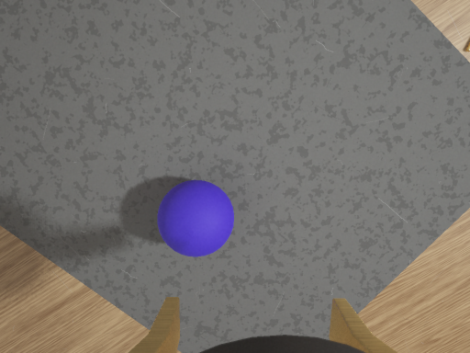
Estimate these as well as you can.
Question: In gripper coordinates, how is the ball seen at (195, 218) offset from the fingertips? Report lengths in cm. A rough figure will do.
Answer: 3 to the left / 1 up / 8 forward

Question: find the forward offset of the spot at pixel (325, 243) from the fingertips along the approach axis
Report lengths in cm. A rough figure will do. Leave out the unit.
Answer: 13

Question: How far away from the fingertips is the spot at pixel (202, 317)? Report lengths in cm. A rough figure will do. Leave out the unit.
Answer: 17

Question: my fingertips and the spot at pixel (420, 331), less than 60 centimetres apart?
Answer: Yes.

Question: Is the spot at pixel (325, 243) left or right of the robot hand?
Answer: right

